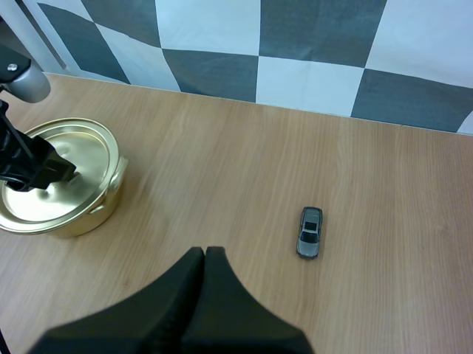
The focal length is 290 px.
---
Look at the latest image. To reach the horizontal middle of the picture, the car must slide left.
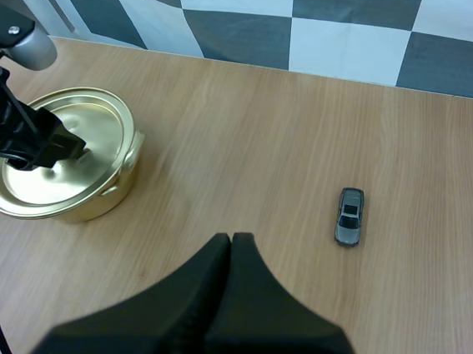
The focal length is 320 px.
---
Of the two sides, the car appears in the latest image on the right.
